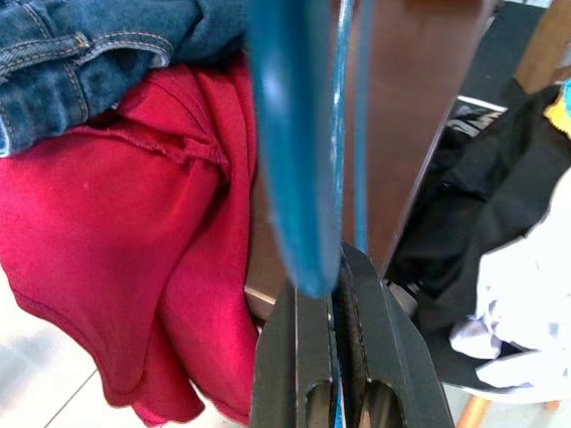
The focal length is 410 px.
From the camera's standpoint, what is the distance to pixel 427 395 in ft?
0.214

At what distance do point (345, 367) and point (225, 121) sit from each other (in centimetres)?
20.7

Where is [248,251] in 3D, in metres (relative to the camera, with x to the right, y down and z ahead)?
(-0.022, 0.022, 0.244)

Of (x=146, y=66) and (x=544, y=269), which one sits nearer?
(x=146, y=66)

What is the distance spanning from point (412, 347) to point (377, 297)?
1.1 centimetres

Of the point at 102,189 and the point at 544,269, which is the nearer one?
the point at 102,189

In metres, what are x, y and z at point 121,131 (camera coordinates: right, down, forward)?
(-0.093, -0.047, 0.232)

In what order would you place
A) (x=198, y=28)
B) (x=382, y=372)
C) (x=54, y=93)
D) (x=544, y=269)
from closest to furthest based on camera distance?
1. (x=382, y=372)
2. (x=54, y=93)
3. (x=198, y=28)
4. (x=544, y=269)

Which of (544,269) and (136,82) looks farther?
(544,269)

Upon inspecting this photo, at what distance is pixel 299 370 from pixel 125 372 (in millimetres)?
231

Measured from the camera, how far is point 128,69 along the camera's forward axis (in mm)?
229

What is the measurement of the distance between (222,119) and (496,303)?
0.346 metres

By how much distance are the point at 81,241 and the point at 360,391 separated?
192mm

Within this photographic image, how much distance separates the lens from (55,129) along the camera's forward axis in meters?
0.211

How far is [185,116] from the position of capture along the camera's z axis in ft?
0.771

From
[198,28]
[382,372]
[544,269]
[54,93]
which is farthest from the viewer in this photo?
[544,269]

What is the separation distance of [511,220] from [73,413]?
2.970 ft

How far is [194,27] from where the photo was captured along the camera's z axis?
25.1cm

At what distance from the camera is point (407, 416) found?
6.1 cm

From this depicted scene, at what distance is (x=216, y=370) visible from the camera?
269 mm

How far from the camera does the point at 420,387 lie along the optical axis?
66 millimetres

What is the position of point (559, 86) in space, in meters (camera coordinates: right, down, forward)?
(0.352, -0.163, 0.509)

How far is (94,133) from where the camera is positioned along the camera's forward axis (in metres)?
0.228
